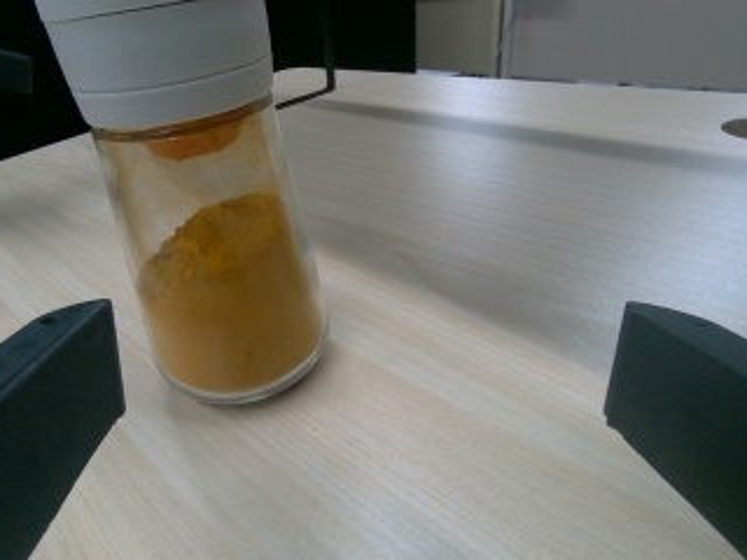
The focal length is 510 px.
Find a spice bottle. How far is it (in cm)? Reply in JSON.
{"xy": [164, 59], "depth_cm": 13.4}
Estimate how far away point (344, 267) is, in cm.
28.2
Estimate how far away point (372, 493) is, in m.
0.164
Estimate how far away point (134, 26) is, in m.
0.128
